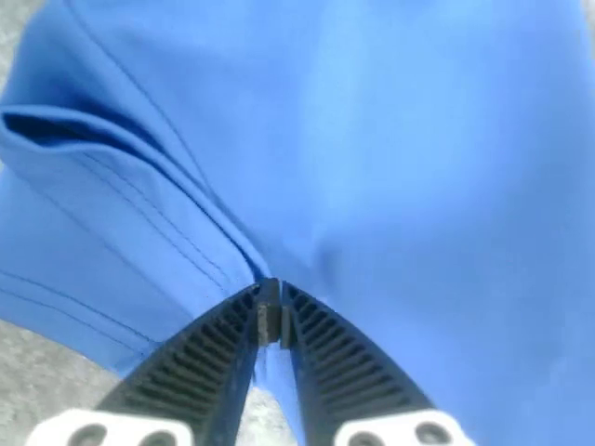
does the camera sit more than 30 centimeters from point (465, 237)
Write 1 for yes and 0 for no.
0
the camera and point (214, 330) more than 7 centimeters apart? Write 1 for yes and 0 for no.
1
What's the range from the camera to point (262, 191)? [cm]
About 13.4 centimeters.
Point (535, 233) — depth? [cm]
14.0 centimeters or so.
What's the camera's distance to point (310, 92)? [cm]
About 12.1 centimeters from the camera.
